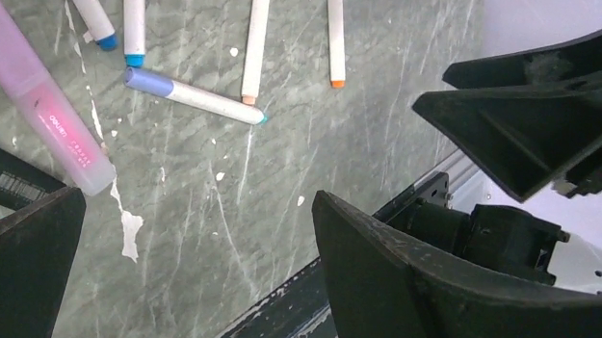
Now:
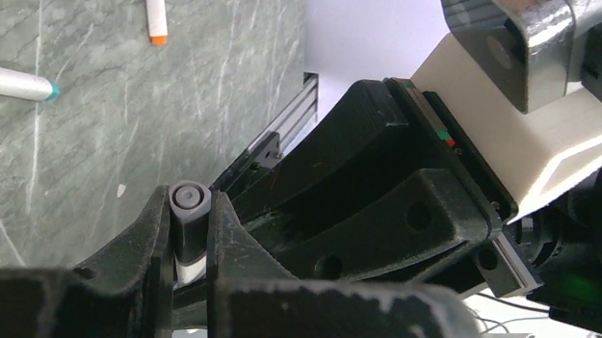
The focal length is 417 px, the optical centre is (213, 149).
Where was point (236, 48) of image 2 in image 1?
[405, 91]
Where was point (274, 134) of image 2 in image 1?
[443, 174]
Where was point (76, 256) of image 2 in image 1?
[264, 245]
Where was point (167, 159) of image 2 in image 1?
[338, 181]
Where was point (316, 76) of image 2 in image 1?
hidden
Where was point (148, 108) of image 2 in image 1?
[326, 137]
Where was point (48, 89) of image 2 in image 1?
[260, 117]
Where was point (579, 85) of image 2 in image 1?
out of view
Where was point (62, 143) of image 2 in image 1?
[263, 156]
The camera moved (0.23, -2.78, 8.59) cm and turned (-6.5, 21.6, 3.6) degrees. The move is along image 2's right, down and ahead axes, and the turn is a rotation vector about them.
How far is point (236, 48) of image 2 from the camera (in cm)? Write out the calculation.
Same point in image 1: (405, 91)
Lens distortion: small
With the camera's turn undone = (405, 91) rotated by (6.5, -21.6, -3.6) degrees = (233, 42)
Parallax in y = 42 - 48 = -6 px, too small to triangulate
Estimated depth ~ 43.6 cm
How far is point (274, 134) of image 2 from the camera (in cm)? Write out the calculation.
Same point in image 1: (443, 174)
Lens distortion: small
With the camera's turn undone = (443, 174) rotated by (6.5, -21.6, -3.6) degrees = (266, 118)
Parallax in y = 118 - 134 = -16 px
Pixels from centre = 118 - 149 = -31 px
Depth = (focal length * move down - pixels from centre * move ahead) / parallax = (417 * (-2.78) - (-31) * 8.59) / (-16) = (-1159.26 - (-266.29)) / (-16) = -892.97 / (-16) = 55.8 cm
